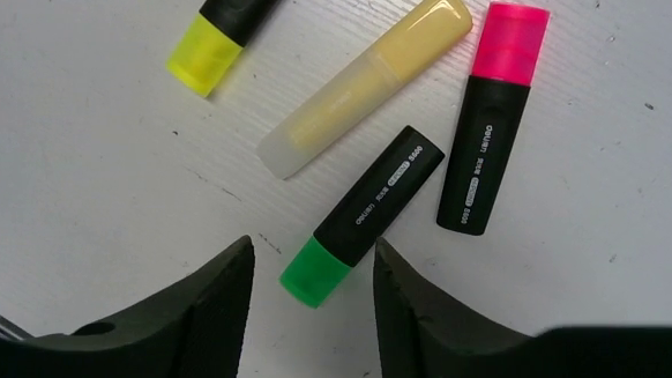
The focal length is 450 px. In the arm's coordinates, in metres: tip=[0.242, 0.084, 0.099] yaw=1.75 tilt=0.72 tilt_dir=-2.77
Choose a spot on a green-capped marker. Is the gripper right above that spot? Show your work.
Green-capped marker: at (365, 215)
Going straight down, the gripper lands at: (344, 202)
Gap right in the image ~ 0.010 m
Gap up in the image ~ -0.006 m
Image right, in the arm's axes = (cos(yaw), sin(yaw)) = (cos(1.75), sin(1.75)) = (-0.178, 0.984)
Image up, in the arm's axes = (-sin(yaw), cos(yaw)) = (-0.984, -0.178)
Move = gap right * image right + gap up * image up = 0.010 * (-0.178, 0.984) + (-0.006) * (-0.984, -0.178) = (0.004, 0.011) m
New position = tip + move = (0.242, 0.084) + (0.004, 0.011) = (0.246, 0.095) m
Length of the move = sqrt(0.004**2 + 0.011**2) = 0.012 m
Lined up (within 0.02 m)? 0.012 < 0.02, so yes
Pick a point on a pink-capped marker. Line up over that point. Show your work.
Pink-capped marker: at (492, 117)
Going straight down, the gripper lands at: (344, 202)
Gap right in the image ~ 0.067 m
Gap up in the image ~ 0.042 m
Image right, in the arm's axes = (cos(yaw), sin(yaw)) = (cos(1.75), sin(1.75)) = (-0.178, 0.984)
Image up, in the arm's axes = (-sin(yaw), cos(yaw)) = (-0.984, -0.178)
Move = gap right * image right + gap up * image up = 0.067 * (-0.178, 0.984) + 0.042 * (-0.984, -0.178) = (-0.053, 0.058) m
New position = tip + move = (0.242, 0.084) + (-0.053, 0.058) = (0.189, 0.142) m
Length of the move = sqrt((-0.053)**2 + 0.058**2) = 0.079 m
Already lined up (within 0.02 m)? 0.079 >= 0.02, so no
